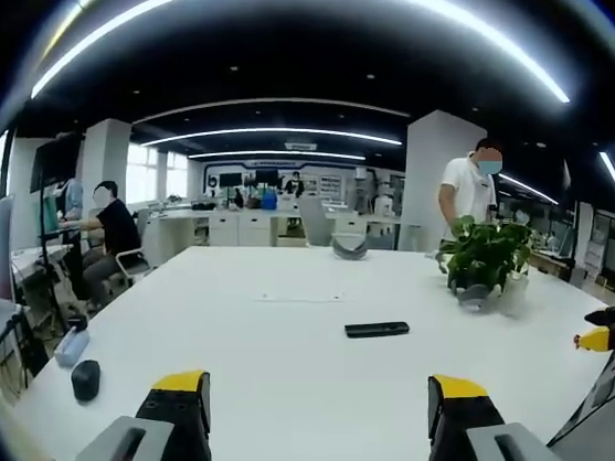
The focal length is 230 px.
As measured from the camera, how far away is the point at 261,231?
266.4 centimetres

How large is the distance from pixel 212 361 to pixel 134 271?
1.810m

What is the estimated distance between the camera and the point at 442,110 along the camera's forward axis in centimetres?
234.6

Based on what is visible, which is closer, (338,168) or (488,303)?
(488,303)

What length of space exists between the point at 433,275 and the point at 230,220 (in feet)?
7.611

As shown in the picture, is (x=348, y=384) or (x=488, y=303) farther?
(x=488, y=303)

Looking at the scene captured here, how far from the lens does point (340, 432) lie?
216mm

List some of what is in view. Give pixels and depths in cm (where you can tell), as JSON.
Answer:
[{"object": "slim black remote control", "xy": [375, 330], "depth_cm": 46.3}, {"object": "potted green plant", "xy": [484, 260], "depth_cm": 59.8}, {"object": "big white table", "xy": [286, 352], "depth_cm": 39.4}, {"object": "small bottle", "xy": [70, 346]}]

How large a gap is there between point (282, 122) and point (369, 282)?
3915mm

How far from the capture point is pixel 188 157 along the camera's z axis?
4.973 metres

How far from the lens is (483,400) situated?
0.180 feet

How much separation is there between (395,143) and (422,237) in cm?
256.0

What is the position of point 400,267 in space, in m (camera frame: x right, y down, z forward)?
(0.400, 0.154, 0.942)

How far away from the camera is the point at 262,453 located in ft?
0.583

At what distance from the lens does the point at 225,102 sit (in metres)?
3.085

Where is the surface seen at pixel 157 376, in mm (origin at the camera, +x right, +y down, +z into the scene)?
(-264, 236, 278)

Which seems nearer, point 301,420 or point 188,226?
point 301,420

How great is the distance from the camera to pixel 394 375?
32.5cm
